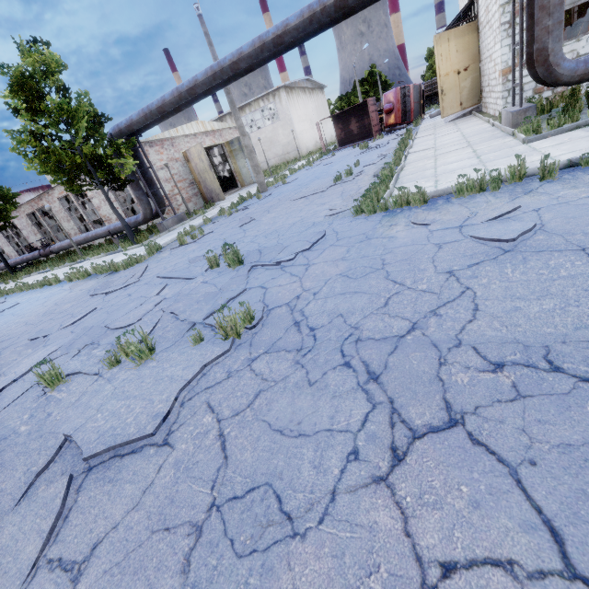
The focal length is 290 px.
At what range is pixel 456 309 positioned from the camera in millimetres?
2744

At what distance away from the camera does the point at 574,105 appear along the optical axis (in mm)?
8117

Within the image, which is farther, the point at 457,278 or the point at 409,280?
the point at 409,280

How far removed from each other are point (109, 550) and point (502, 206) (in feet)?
18.3

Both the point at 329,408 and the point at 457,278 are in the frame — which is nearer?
the point at 329,408

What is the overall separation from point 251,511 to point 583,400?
2.04 metres

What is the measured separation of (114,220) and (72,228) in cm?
560

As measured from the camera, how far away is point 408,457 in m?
1.74

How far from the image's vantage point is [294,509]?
5.57 ft

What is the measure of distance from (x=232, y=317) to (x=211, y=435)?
1482 mm

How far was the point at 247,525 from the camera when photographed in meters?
1.71

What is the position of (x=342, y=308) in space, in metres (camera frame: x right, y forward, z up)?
(0.56, 3.41, -0.17)

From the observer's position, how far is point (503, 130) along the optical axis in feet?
30.9

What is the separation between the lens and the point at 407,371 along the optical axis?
90.6 inches

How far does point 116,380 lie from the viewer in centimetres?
368

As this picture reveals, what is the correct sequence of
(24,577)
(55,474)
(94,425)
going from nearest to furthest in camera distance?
(24,577) < (55,474) < (94,425)

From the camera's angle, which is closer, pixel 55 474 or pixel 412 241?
pixel 55 474

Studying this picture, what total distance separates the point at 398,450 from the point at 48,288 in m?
15.5

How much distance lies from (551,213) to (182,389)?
4901mm

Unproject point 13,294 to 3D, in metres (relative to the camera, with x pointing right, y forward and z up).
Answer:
(-14.17, 14.84, 0.02)

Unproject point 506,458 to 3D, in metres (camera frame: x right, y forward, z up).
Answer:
(1.13, 1.57, -0.87)

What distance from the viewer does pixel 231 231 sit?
10.0 meters

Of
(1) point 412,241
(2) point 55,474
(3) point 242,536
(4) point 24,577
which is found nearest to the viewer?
(3) point 242,536
